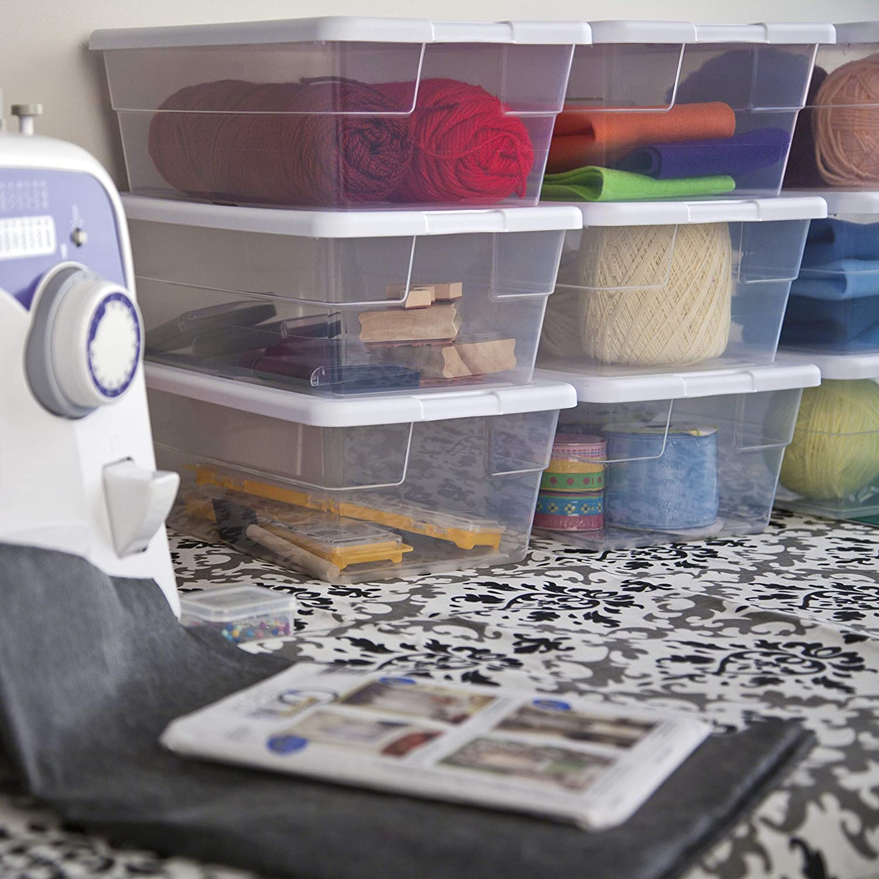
The range from the camera to the yellow quilting tool near <372, 511> is 1.229 meters.
